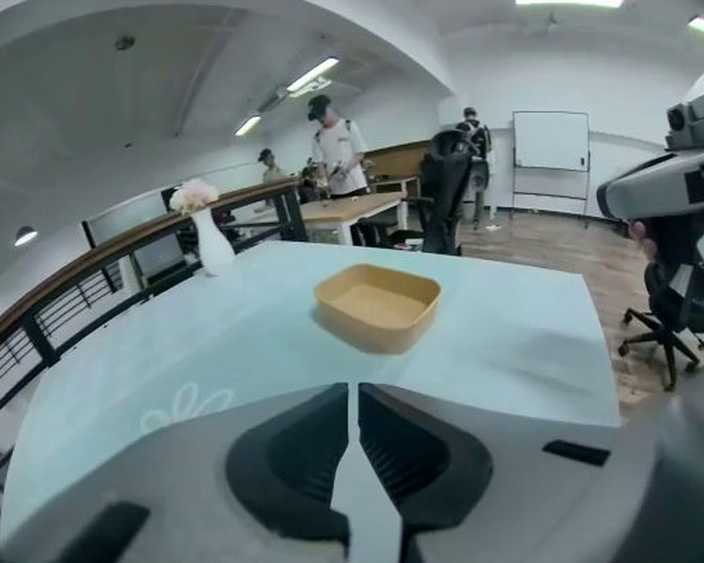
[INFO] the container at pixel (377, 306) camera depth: 30.7 cm.
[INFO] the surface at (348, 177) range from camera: 183.0 cm.
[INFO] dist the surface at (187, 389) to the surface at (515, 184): 455.3 cm.
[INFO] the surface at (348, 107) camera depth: 397.2 cm.
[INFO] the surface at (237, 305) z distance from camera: 39.8 cm.
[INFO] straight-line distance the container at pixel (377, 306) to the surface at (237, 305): 28.7 cm.
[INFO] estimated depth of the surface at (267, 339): 28.8 cm.
